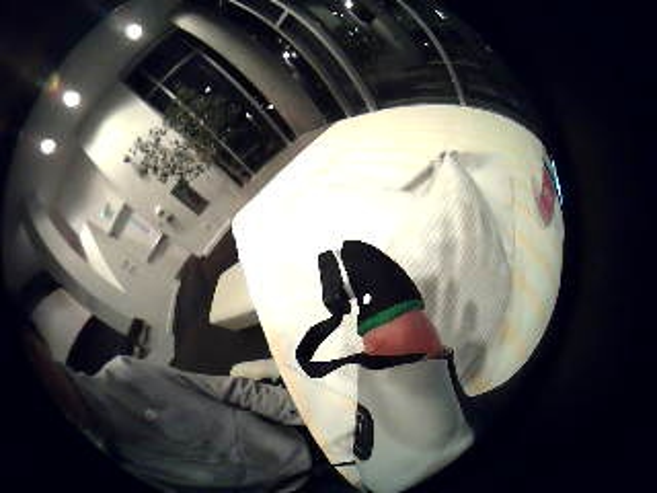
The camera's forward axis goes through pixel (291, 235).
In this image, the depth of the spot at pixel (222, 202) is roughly 252.5 centimeters.
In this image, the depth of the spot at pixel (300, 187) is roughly 56.7 centimeters.
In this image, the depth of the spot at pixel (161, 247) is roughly 233.5 centimeters.
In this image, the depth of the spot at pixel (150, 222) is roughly 211.5 centimeters.
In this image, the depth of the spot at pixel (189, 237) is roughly 252.5 centimeters.
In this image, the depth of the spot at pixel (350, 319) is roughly 20.5 centimeters.
